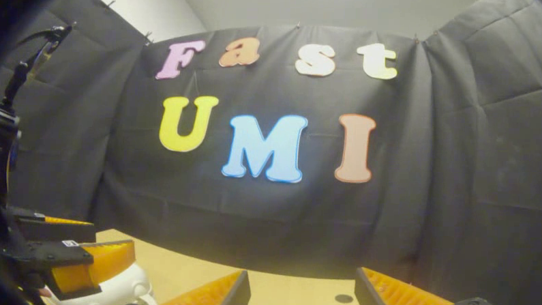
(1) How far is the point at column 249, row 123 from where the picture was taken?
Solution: about 34.4 in
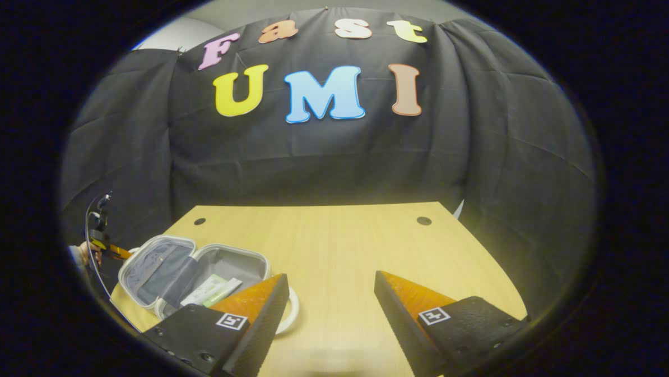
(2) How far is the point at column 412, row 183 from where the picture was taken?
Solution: about 28.9 in
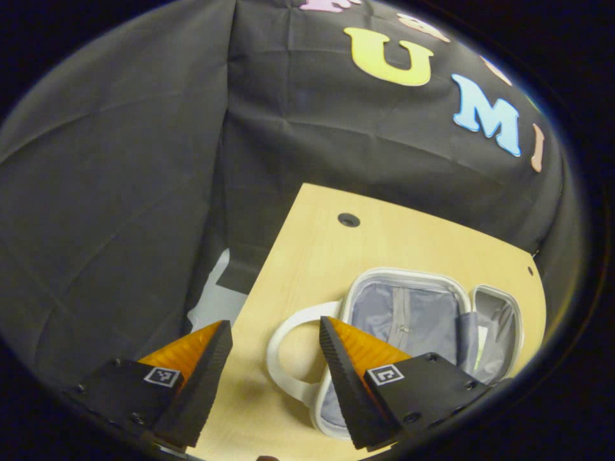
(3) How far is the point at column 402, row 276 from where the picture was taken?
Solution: about 12.2 in
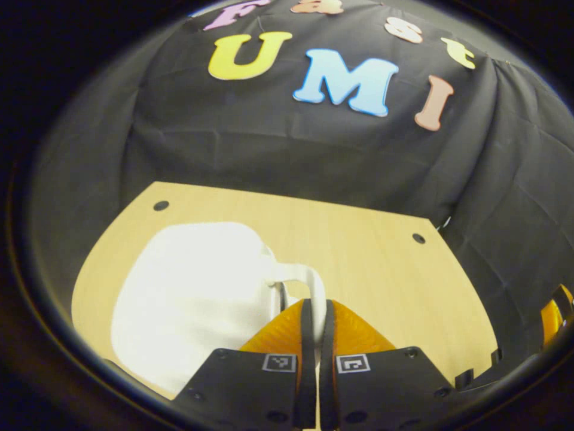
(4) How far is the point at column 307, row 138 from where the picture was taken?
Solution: about 28.6 in
